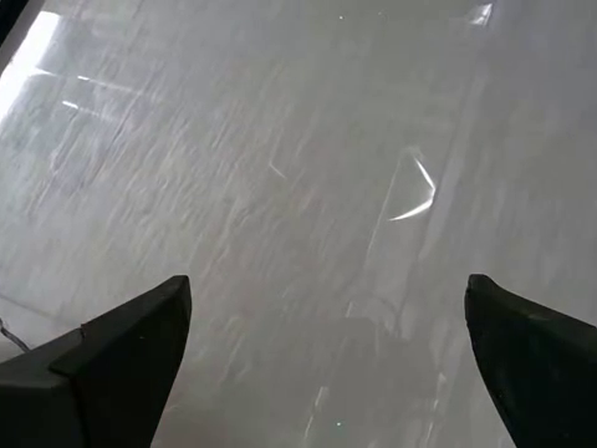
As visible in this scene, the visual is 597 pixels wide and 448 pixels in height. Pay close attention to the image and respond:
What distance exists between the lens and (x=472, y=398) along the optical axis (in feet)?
0.81

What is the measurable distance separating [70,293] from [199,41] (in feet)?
0.75

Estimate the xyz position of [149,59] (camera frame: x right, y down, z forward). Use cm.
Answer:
(-12.7, -14.1, 34.3)

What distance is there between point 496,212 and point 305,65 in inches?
7.18

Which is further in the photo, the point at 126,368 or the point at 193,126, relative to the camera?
the point at 193,126

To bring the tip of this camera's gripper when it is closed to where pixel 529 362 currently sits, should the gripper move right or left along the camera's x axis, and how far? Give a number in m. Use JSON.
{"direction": "right", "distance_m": 0.037}

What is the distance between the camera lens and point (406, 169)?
290mm

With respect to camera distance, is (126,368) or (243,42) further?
(243,42)

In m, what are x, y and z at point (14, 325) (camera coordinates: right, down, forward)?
(-0.211, 0.075, 0.292)

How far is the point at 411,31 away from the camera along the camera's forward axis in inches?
12.59

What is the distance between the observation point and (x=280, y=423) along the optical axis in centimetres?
25.6

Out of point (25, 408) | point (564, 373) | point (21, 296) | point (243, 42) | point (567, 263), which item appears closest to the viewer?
point (25, 408)

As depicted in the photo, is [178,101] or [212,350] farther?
[178,101]

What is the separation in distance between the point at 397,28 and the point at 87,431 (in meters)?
0.34

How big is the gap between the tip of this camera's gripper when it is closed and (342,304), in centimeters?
16.6

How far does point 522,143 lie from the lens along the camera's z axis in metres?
0.28

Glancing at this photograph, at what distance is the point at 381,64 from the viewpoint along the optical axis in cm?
31.5

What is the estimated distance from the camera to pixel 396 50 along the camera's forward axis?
31.7 cm

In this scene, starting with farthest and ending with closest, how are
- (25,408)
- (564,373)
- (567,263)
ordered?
(567,263), (564,373), (25,408)

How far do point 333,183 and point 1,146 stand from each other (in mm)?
284

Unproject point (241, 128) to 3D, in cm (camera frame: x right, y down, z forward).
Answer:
(-4.4, -7.4, 31.5)

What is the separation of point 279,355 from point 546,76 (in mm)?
277

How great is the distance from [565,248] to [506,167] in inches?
2.57

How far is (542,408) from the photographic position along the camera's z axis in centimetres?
7.6

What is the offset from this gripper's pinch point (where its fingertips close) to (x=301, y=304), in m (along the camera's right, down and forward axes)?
(-0.006, 0.034, 0.164)

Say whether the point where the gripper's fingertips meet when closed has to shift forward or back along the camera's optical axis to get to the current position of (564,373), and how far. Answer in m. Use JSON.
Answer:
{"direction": "back", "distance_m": 0.038}

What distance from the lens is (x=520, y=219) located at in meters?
0.27
